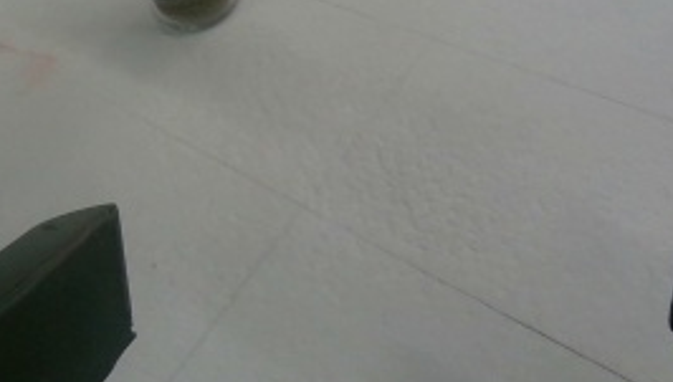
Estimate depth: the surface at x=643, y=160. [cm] 18.3 centimetres from the camera.
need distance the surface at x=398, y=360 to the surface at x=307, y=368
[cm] About 2.7 centimetres.
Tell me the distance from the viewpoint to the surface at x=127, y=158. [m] Roughly 0.221 metres from the viewpoint.
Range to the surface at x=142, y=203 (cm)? It's roughly 20.8 centimetres from the lens.
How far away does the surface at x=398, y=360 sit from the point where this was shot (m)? It's about 0.163 metres away.
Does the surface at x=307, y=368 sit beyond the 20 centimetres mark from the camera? Nope
